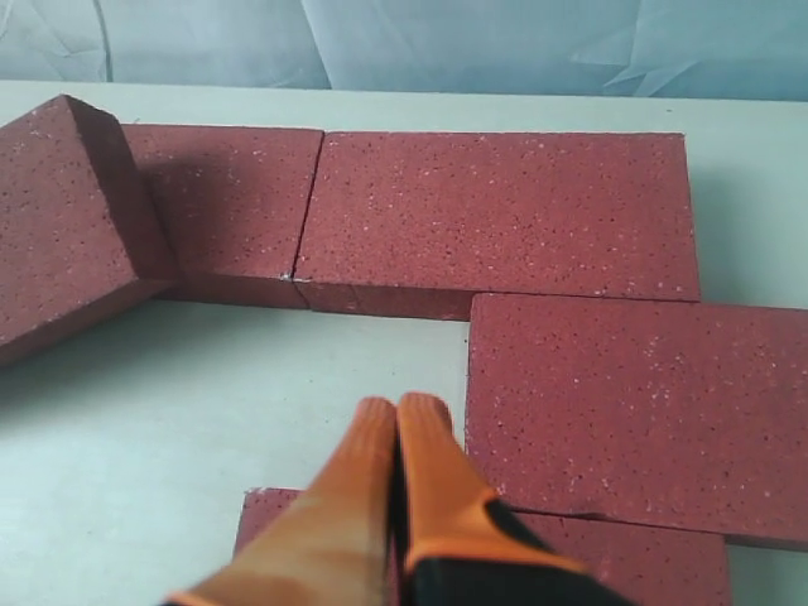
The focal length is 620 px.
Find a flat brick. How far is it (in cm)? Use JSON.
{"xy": [631, 409], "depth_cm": 32.1}
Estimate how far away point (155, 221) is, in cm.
39.4
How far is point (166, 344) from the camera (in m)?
0.43
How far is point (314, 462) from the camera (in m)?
0.38
